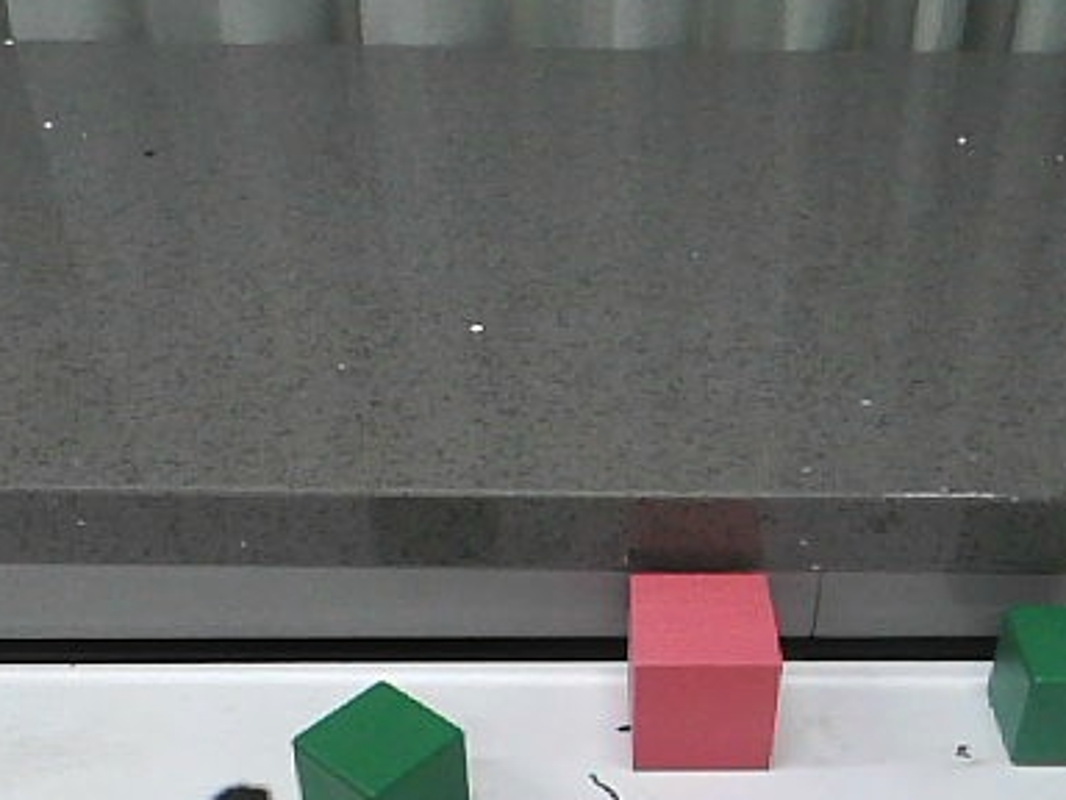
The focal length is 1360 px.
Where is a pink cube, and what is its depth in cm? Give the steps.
Location: (703, 645)
Opposite edges: (706, 576), (706, 768)
Span in pixels = 768 - 576 = 192 px
Physical span ≈ 8.1 cm
Distance from the camera = focal length · physical span / span in pixels = 1360 · 8.1 / 192 = 57.4 cm
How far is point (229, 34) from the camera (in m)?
1.081
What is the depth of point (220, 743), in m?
0.589
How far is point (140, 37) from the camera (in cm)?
109.3
